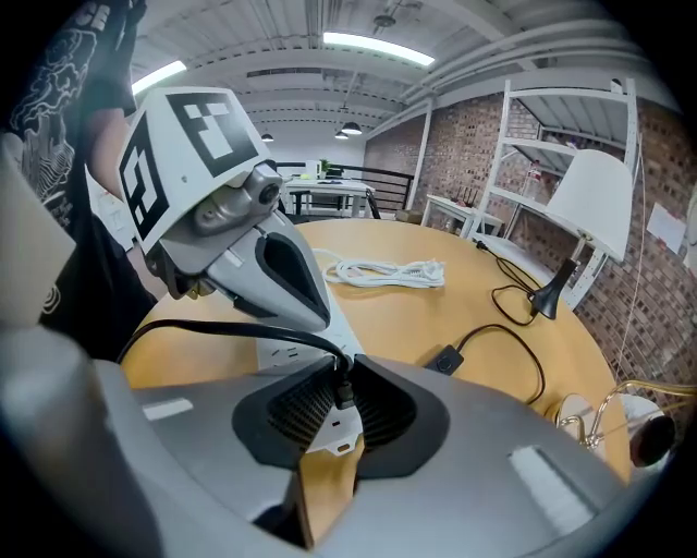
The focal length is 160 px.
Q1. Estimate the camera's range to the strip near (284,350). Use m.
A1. Roughly 0.135 m.

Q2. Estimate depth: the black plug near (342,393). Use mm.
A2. Estimated at 101 mm.

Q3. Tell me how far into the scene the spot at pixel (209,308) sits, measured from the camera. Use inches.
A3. About 7.4 in.

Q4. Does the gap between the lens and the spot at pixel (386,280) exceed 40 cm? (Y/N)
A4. N

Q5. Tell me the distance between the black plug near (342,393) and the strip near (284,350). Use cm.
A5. It's about 6.5 cm.

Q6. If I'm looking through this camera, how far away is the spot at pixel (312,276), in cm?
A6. The camera is 14.5 cm from the spot at pixel (312,276).

